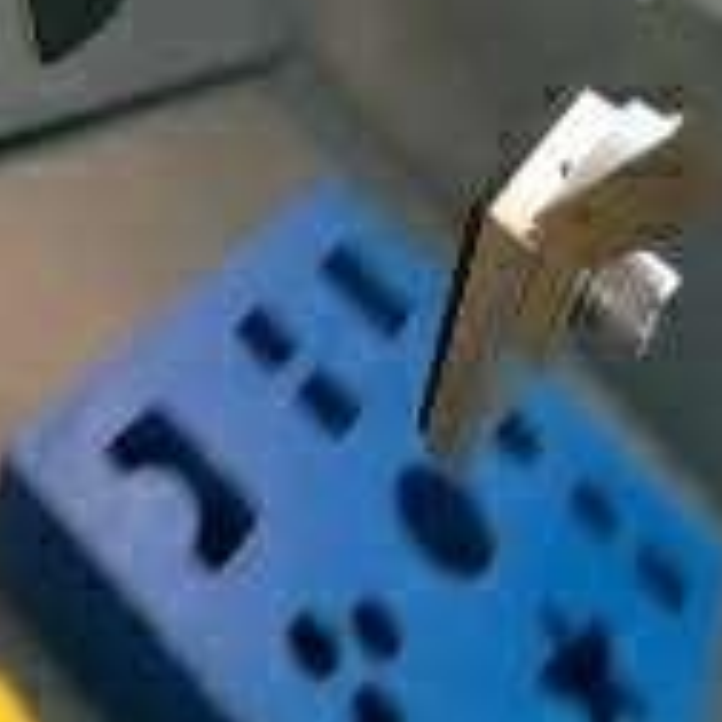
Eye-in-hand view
Prompt: What's the depth of point column 403, row 575 in this frame in cm? Leave out the unit.
Response: 32.8

Prompt: Could you estimate how much farther point column 512, row 77 is from the camera than point column 83, row 656 in cm? Leave out the unit.
Response: 26.7

Prompt: How far does point column 621, row 673 lie from the point of view of this shot in cm? Leave out the unit.
Response: 35.3

